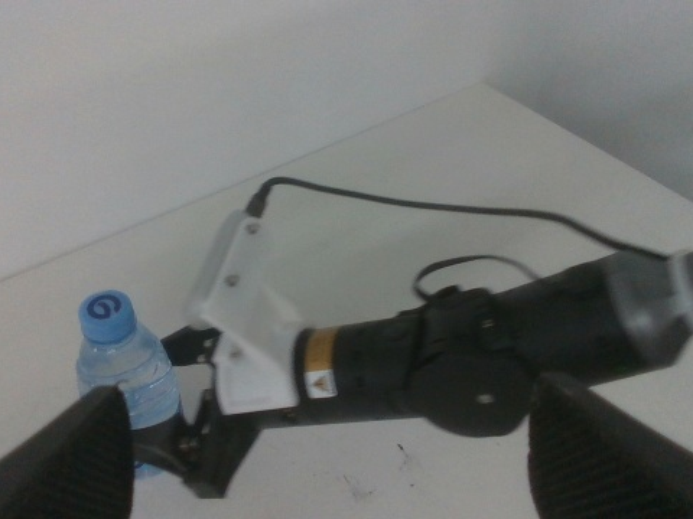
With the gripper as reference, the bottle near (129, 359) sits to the left.
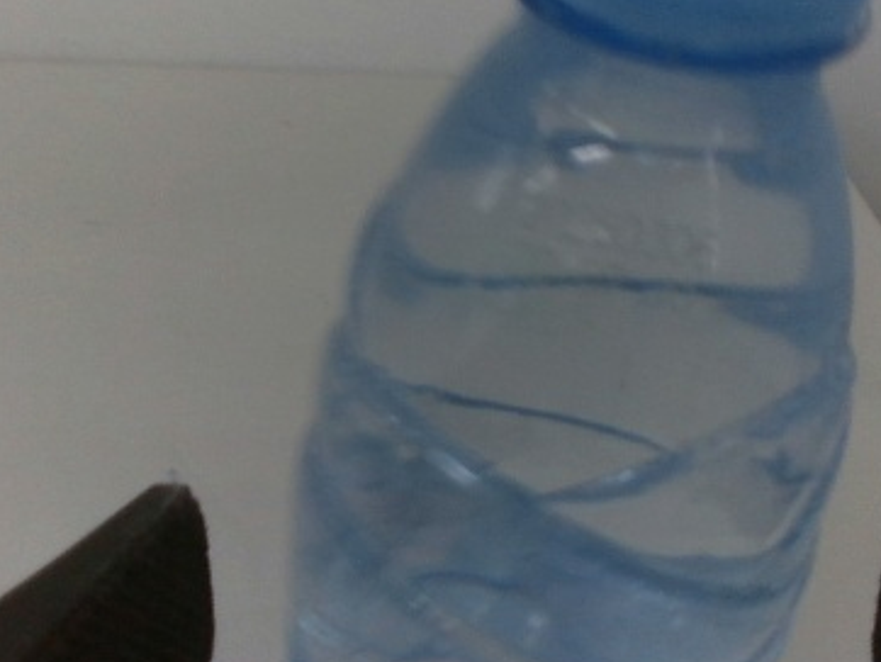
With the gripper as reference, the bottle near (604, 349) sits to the right.
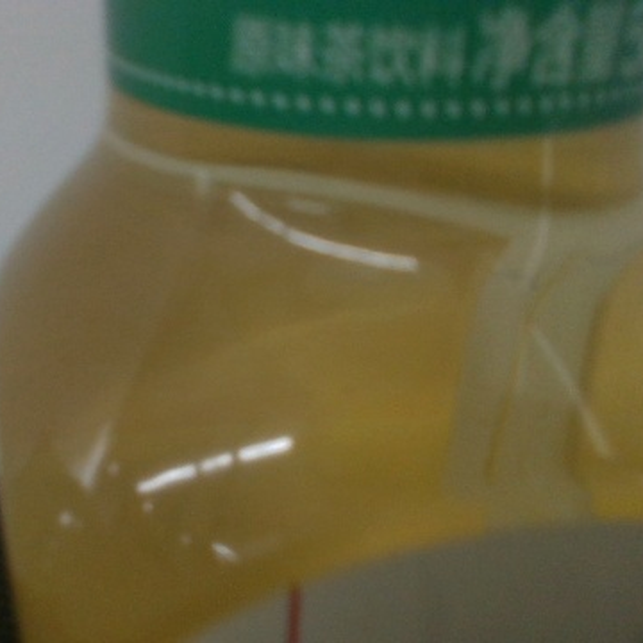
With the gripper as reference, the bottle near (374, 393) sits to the right.
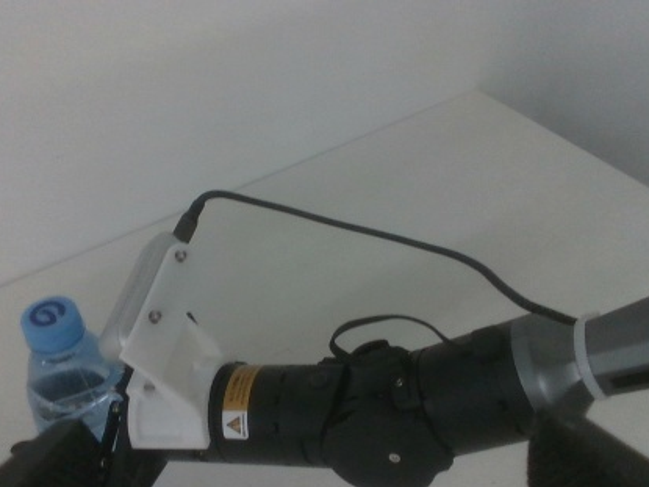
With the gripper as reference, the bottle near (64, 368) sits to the left.
